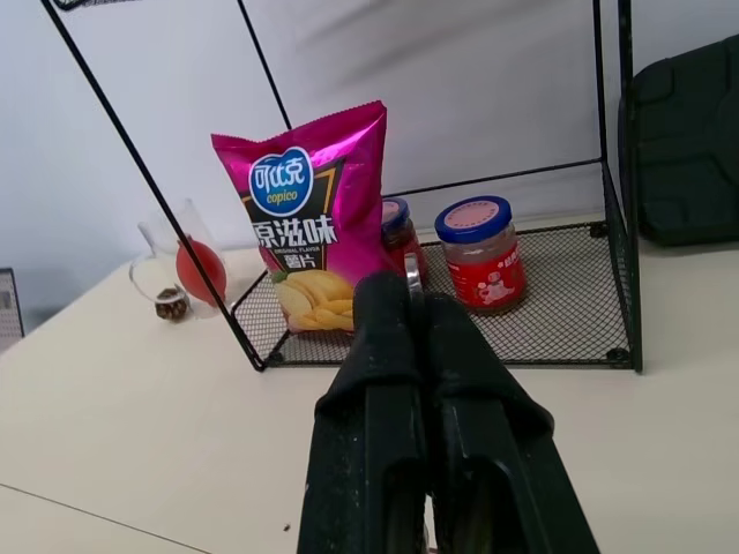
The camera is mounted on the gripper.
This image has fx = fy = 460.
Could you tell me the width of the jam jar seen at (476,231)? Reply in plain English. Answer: Looks like 2.2 in.
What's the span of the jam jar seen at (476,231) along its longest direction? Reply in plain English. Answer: My estimate is 3.8 in.
